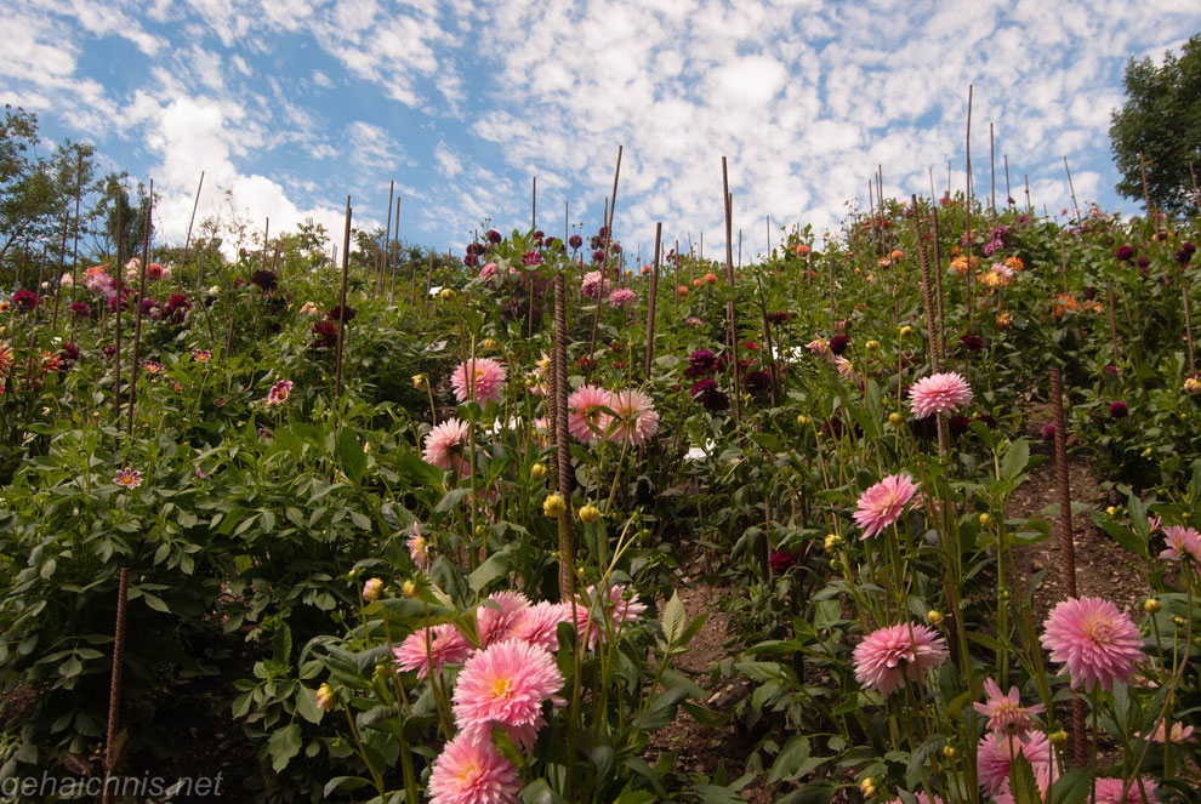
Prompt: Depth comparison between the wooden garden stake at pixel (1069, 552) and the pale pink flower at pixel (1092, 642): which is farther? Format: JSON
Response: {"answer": "wooden garden stake"}

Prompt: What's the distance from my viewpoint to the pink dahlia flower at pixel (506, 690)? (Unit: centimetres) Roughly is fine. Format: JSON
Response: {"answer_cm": 92}

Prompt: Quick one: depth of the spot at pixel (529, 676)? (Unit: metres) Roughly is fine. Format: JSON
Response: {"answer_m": 0.92}

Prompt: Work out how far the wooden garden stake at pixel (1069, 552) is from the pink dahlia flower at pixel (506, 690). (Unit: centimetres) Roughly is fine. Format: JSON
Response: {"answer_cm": 88}

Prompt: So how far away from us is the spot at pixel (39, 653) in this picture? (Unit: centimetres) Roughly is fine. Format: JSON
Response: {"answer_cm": 175}

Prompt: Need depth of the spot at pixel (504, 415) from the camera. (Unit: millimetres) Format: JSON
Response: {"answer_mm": 1598}

